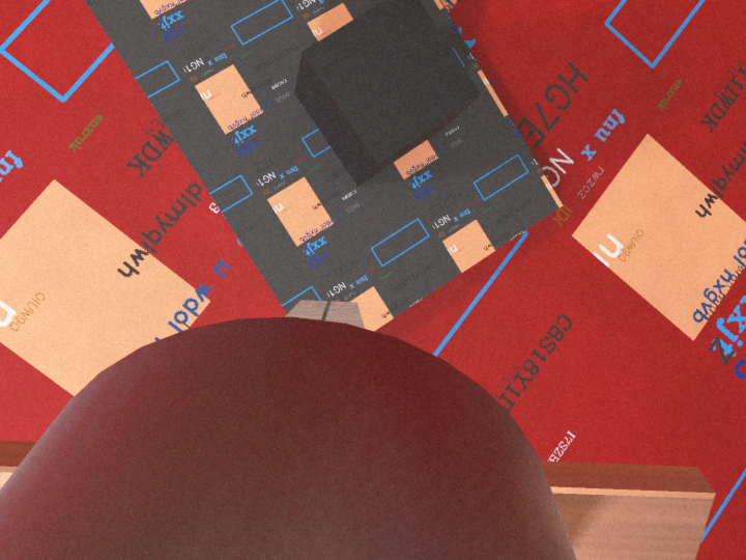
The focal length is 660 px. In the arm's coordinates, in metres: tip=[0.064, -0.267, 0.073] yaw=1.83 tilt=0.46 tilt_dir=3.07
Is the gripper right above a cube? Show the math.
Cube: pixel (382, 86)
Going straight down, the gripper lands at: (293, 308)
Error right in the image ≈ 0.025 m
Error up in the image ≈ 0.084 m
Image right, in the arm's axes = (cos(yaw), sin(yaw)) = (cos(1.83), sin(1.83)) = (-0.256, 0.967)
Image up, in the arm's axes = (-sin(yaw), cos(yaw)) = (-0.967, -0.256)
Move = error right × image right + error up × image up = 0.025 × (-0.256, 0.967) + 0.084 × (-0.967, -0.256) = (-0.088, 0.003) m
New position = tip + move = (0.064, -0.267) + (-0.088, 0.003) = (-0.024, -0.264) m
Distance to move = √((-0.088)² + 0.003²) = 0.088 m
Lined up (within 0.02 m)? 0.088 ≥ 0.02, so no
